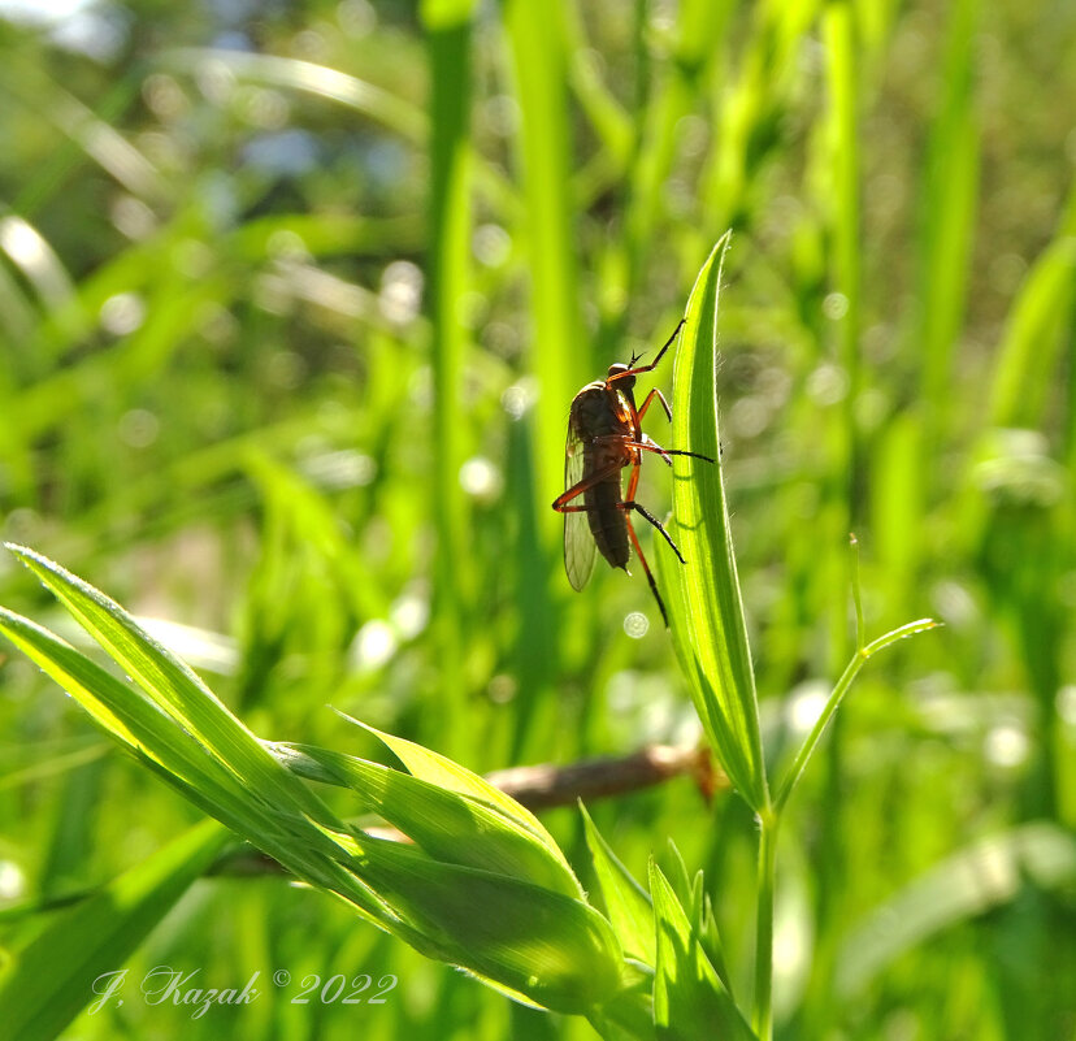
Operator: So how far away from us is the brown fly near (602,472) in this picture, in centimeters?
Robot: 8.6 centimeters
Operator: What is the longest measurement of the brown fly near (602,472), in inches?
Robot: 0.4 inches
